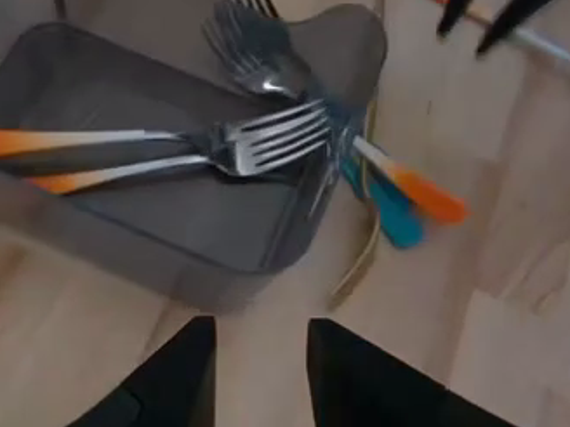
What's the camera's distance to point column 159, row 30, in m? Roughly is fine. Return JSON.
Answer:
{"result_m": 0.33}
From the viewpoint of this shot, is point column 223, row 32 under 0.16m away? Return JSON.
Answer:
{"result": false}
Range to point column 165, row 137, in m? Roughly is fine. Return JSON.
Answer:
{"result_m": 0.29}
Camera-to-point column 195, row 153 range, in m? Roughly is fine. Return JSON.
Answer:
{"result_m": 0.29}
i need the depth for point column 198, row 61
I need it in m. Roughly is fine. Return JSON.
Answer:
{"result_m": 0.33}
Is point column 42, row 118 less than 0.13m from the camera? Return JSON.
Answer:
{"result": false}
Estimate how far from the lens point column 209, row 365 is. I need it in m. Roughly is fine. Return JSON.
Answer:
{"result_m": 0.08}
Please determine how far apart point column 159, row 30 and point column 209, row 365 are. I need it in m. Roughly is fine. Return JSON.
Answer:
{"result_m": 0.29}
